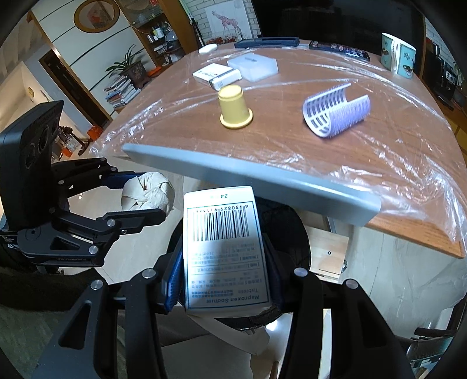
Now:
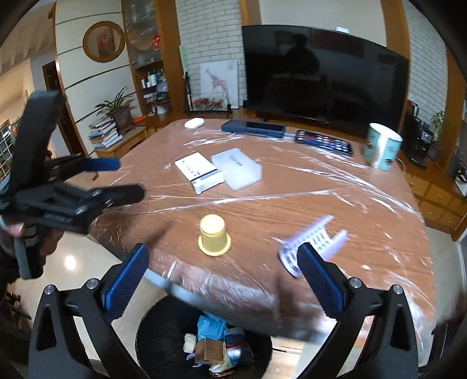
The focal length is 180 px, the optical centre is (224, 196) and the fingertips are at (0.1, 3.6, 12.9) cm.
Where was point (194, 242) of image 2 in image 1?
[216, 123]
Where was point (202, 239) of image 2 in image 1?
[223, 115]
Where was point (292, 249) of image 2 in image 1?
[314, 103]
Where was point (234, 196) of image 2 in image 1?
[253, 86]
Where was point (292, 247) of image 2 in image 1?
[314, 101]
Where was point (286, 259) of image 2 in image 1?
[312, 122]
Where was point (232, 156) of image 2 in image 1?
[247, 58]
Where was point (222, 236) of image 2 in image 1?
[243, 106]
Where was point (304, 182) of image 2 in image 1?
[322, 73]
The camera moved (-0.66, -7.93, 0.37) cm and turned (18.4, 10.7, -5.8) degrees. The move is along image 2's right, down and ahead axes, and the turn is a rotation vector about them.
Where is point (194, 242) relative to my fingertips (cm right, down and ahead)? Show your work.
Match in image 1: (216, 123)
Lens distortion: too large to triangulate
Estimated depth ≈ 21.5 cm
Right of the camera ≈ -3.8 cm
Down from the camera ≈ 5.7 cm
From the fingertips = (right, down, depth) - fingertips = (-3.8, 5.7, 21.5) - (0.1, 3.6, 12.9) = (-3.9, 2.1, 8.6) cm
Would closing now pinch that exact spot? no
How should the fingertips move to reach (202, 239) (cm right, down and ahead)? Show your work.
Match in image 1: (223, 115)
Lens distortion: too large to triangulate
Estimated depth ≈ 19.3 cm
Right of the camera ≈ -2.5 cm
Down from the camera ≈ 4.8 cm
From the fingertips = (right, down, depth) - fingertips = (-2.5, 4.8, 19.3) - (0.1, 3.6, 12.9) = (-2.6, 1.2, 6.4) cm
Would closing now pinch that exact spot? no
